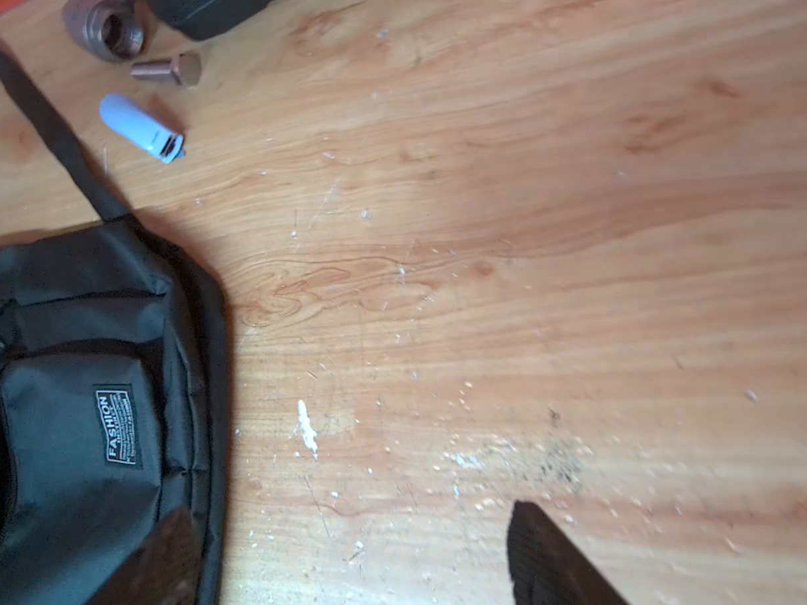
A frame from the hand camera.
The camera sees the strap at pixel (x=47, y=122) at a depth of forty-two centimetres.
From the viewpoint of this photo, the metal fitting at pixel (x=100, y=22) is thirty-five centimetres away.
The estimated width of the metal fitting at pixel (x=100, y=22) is four centimetres.
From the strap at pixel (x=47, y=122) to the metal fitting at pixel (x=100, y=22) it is twelve centimetres.
